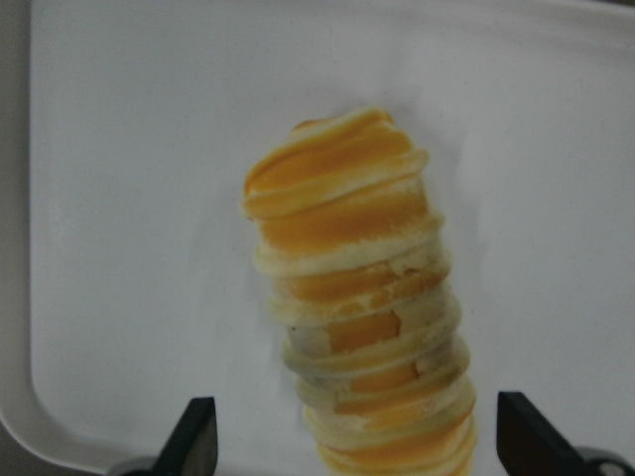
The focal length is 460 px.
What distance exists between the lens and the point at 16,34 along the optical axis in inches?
6.62

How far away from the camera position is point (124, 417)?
213mm

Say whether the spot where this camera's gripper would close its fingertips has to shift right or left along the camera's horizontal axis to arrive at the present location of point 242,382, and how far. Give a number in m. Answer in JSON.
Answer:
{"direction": "left", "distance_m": 0.046}

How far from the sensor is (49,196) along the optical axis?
0.187 meters

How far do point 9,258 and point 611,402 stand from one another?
25.9 cm

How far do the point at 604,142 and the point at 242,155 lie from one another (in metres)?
0.132

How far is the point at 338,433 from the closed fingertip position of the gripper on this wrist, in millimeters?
12

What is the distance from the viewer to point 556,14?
15.5 centimetres

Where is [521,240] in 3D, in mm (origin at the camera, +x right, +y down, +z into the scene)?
(77, 1, 177)

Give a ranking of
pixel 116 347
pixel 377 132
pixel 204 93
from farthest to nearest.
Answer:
pixel 116 347
pixel 204 93
pixel 377 132

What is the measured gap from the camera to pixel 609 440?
19.6cm

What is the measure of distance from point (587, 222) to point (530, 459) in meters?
0.094

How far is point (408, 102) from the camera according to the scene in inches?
6.57

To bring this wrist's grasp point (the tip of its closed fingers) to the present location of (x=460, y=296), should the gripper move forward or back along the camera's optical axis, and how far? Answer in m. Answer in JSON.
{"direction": "forward", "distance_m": 0.025}

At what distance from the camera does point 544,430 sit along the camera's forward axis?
0.389 feet

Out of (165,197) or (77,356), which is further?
(77,356)

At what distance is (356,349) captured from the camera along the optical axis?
150mm

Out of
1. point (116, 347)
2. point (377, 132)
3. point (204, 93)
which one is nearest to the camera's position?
point (377, 132)

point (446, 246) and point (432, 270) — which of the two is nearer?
point (432, 270)

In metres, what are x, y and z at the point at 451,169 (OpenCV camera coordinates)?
(0.049, -0.026, 0.172)

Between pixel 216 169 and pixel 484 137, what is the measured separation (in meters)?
0.101

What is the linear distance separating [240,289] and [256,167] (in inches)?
2.44

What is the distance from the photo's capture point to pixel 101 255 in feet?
0.631

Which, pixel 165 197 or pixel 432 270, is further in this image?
pixel 165 197

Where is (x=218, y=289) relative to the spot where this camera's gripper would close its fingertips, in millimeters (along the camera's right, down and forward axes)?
(-54, -36, 32)

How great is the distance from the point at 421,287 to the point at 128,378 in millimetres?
140

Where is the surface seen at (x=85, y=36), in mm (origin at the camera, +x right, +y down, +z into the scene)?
(-86, -74, 169)
